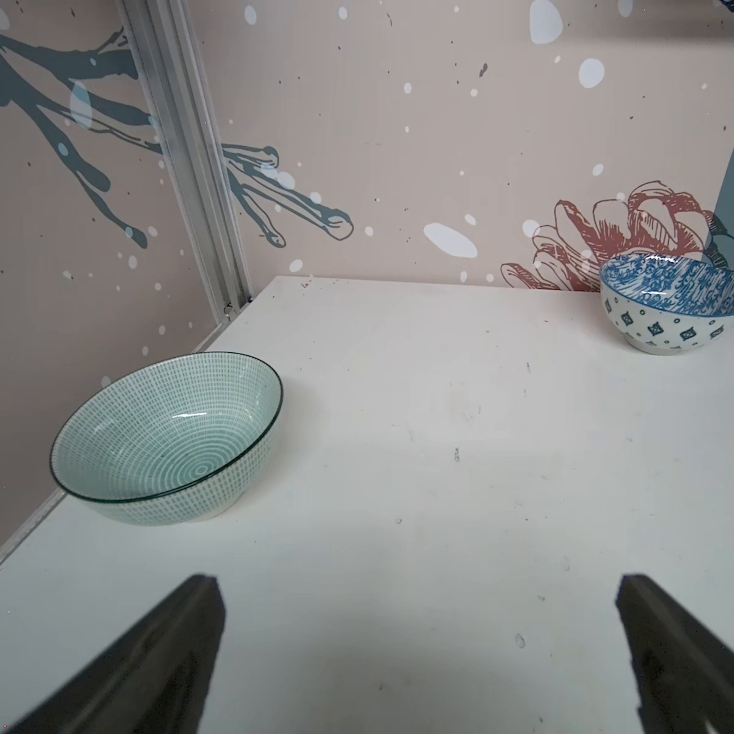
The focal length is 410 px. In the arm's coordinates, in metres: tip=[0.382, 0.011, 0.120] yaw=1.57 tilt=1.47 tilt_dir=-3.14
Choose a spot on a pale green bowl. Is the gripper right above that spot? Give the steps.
Pale green bowl: at (168, 439)
Spot straight below the gripper: below the image
Error right in the image ≈ -0.159 m
Error up in the image ≈ 0.138 m
Image right, in the arm's axes = (cos(yaw), sin(yaw)) = (cos(1.57), sin(1.57)) = (0.001, 1.000)
Image up, in the arm's axes = (-sin(yaw), cos(yaw)) = (-1.000, 0.001)
Move = error right × image right + error up × image up = -0.159 × (0.001, 1.000) + 0.138 × (-1.000, 0.001) = (-0.138, -0.159) m
New position = tip + move = (0.382, 0.011) + (-0.138, -0.159) = (0.244, -0.148) m
Distance to move = √((-0.138)² + (-0.159)²) = 0.211 m
Lined up (within 0.02 m)? 0.211 ≥ 0.02, so no
